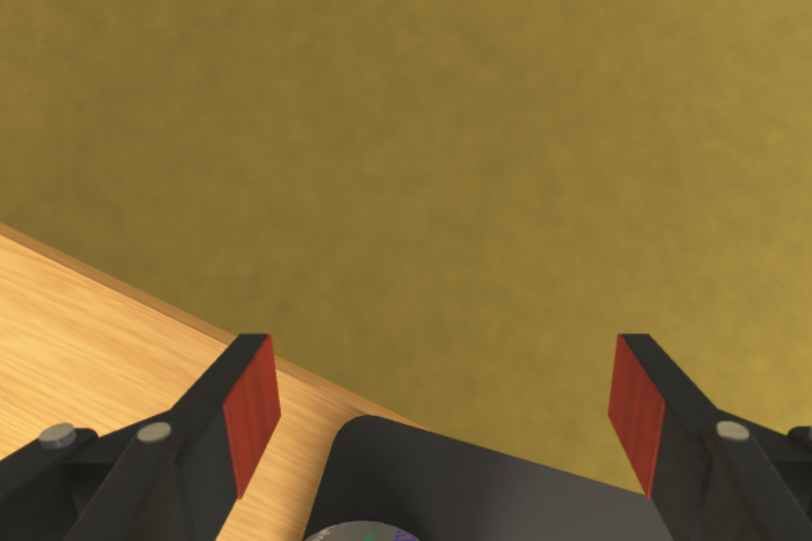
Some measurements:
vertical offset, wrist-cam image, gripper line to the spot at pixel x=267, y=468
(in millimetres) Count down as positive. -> +77
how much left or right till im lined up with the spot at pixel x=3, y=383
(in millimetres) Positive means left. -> +177
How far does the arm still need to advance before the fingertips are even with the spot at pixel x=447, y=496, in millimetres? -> 51
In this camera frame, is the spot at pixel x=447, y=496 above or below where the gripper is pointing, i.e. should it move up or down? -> down
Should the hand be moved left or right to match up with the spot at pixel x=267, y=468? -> left
